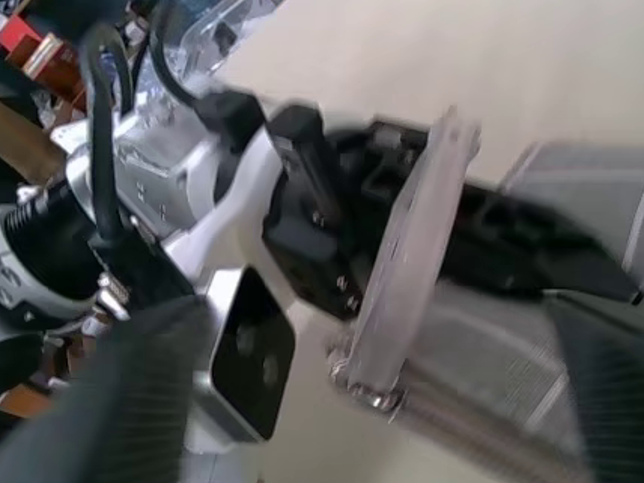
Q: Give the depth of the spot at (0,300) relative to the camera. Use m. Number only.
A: 0.280
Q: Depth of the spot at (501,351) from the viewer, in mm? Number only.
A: 141
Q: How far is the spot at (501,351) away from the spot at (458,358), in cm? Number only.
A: 1.1
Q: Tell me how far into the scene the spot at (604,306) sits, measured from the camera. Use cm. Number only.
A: 9.0
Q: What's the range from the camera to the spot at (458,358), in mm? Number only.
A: 141
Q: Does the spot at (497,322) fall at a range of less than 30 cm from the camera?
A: yes
